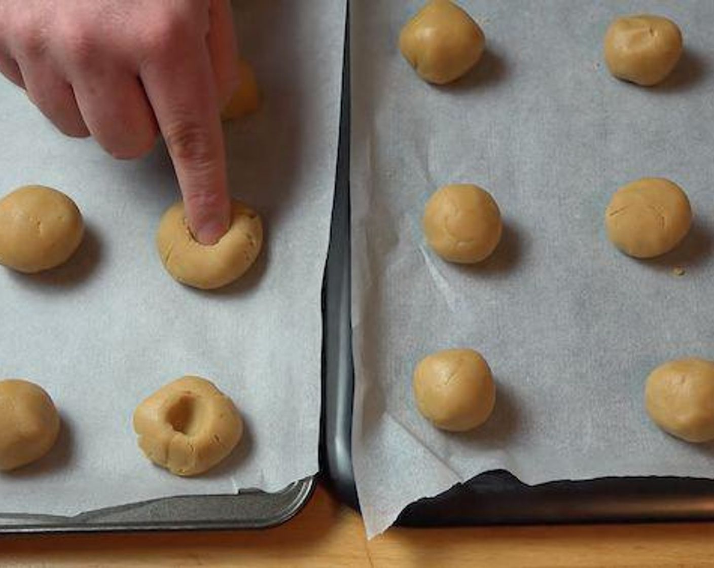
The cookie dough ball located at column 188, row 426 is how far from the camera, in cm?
Close to 62.7 cm.
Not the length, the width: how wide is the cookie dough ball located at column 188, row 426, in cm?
Just about 4.1 cm.
